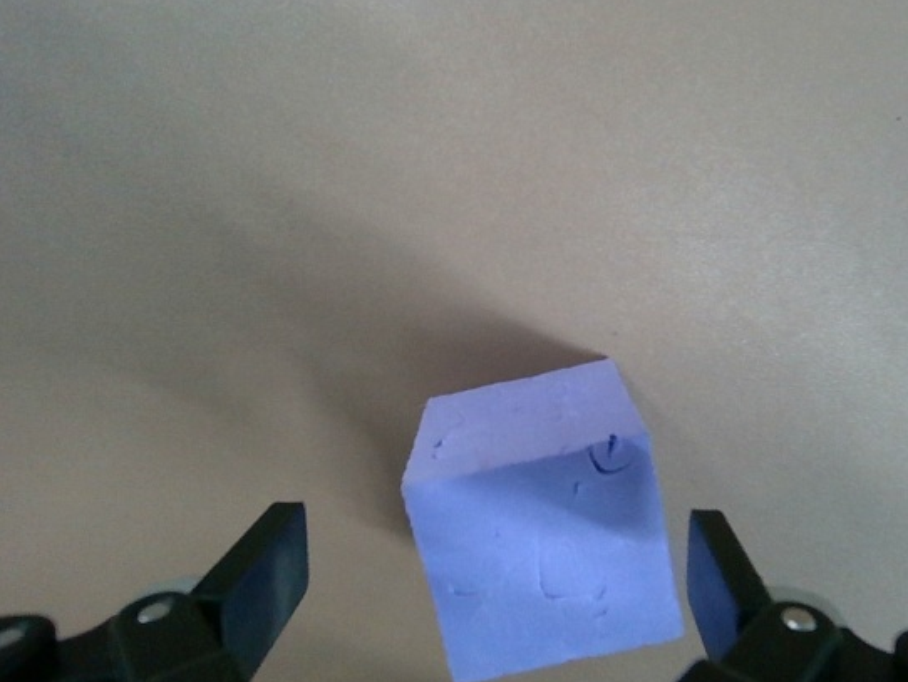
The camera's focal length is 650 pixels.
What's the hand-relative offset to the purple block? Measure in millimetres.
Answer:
right by 9 millimeters, then up by 16 millimeters, then back by 11 millimeters
